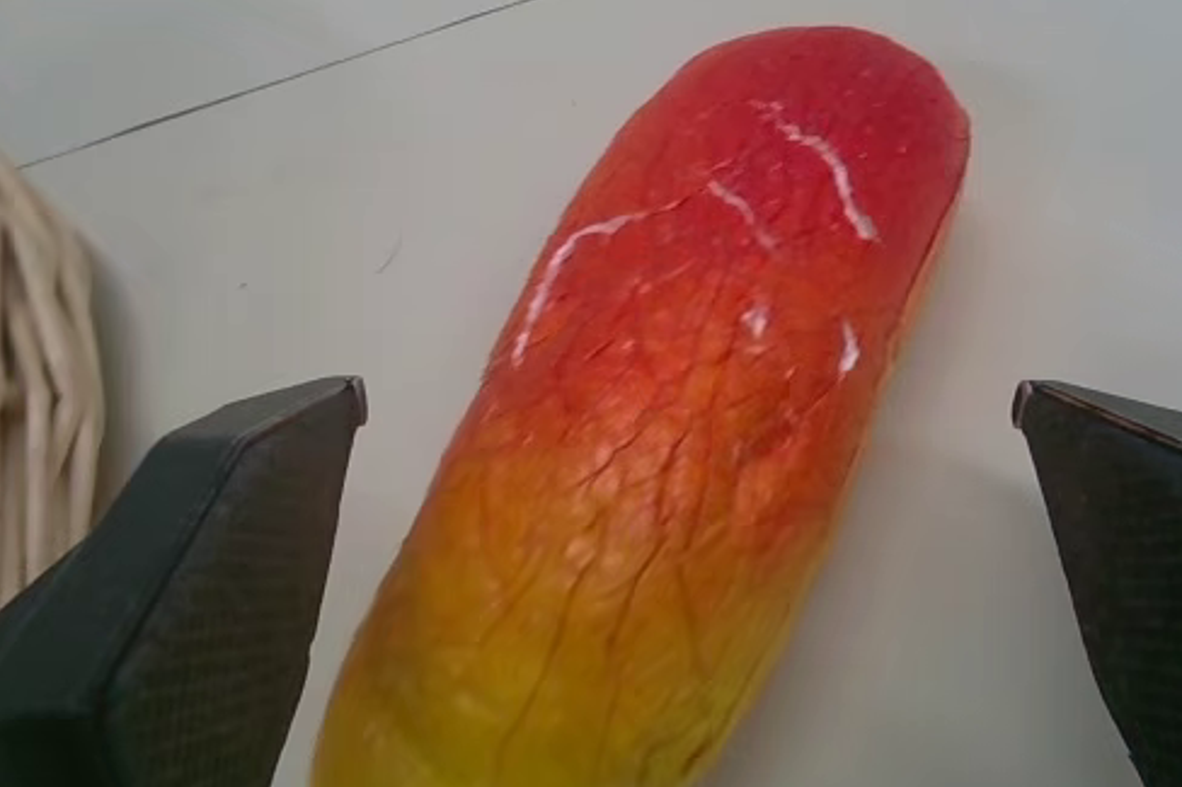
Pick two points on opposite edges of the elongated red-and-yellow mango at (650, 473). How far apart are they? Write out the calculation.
Real size ~ 4.2 cm
Endpoints: (478, 390), (819, 554)
Size in the image = sqrt((819 - 478)**2 + (554 - 390)**2) = 378 px
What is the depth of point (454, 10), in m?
0.222
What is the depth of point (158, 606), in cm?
5.9
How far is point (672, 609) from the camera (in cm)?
9.1
